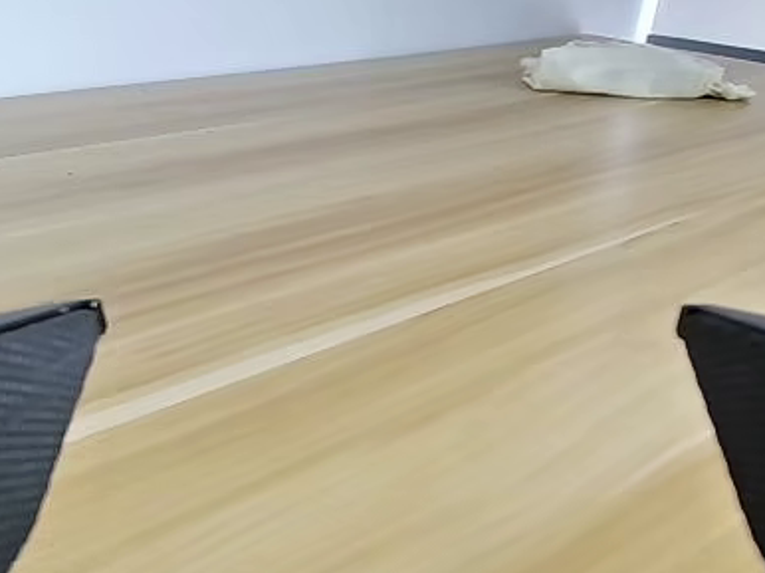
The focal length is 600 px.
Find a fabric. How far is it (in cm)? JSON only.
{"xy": [601, 68], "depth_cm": 62.9}
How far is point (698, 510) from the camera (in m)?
0.200
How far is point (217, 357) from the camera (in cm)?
25.9
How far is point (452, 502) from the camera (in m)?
0.200
